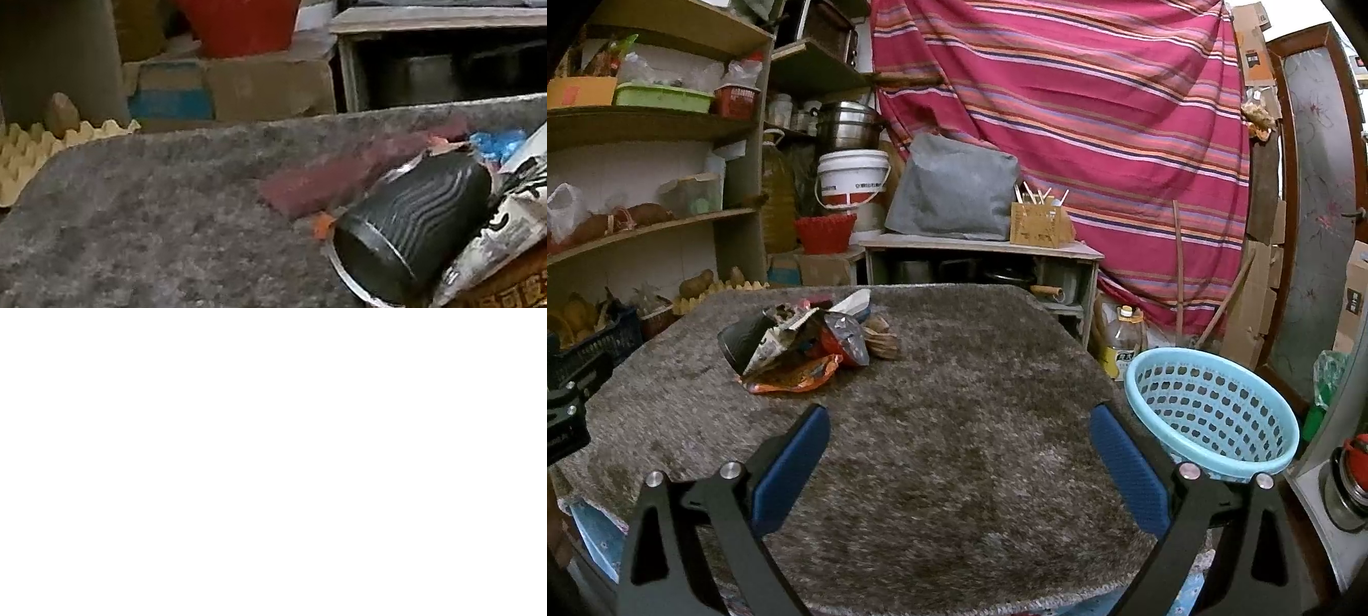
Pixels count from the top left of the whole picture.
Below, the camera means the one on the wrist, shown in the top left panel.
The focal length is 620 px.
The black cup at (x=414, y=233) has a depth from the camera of 28 cm.
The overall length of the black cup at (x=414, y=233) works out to 9 cm.
